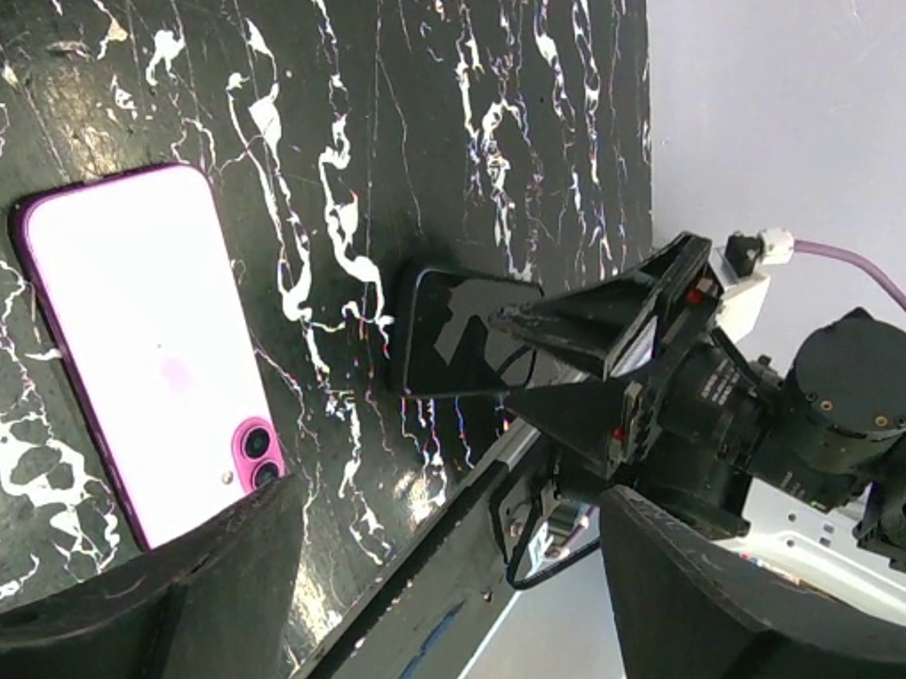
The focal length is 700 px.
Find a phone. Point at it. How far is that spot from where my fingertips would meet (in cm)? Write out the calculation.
Where the fingertips would meet: at (454, 498), depth ~ 14.9 cm
Phone: at (127, 259), depth ~ 23.8 cm
Forward = object depth - fingertip depth = 23.8 - 14.9 = 8.9 cm
Right of the fingertips ~ -11.4 cm
Down from the fingertips ~ -7.0 cm
Total distance = sqrt(forward**2 + right**2 + down**2) = sqrt(8.9**2 + (-11.4)**2 + (-7.0)**2) = 16.1 cm
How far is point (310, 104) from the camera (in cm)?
29.9
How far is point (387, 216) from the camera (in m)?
0.354
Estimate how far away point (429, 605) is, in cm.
46.0
